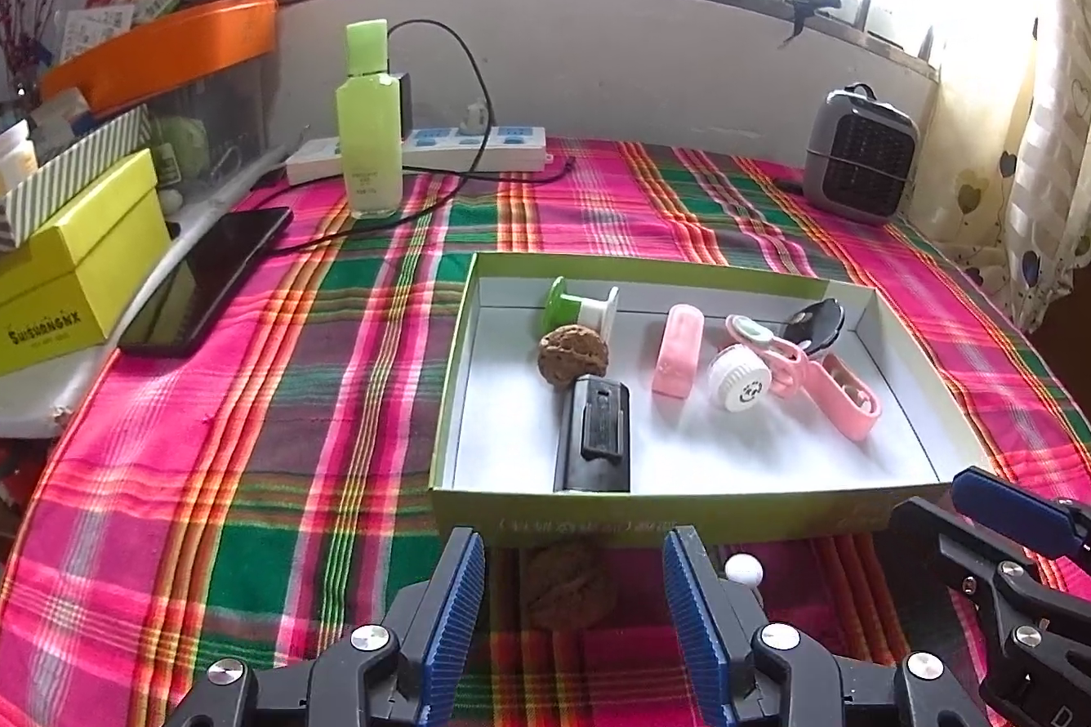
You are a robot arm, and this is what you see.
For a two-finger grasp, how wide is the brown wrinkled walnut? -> approx. 30 mm
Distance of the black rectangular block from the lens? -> approx. 183 mm
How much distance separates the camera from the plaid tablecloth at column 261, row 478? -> approx. 184 mm
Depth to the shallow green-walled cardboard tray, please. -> approx. 160 mm
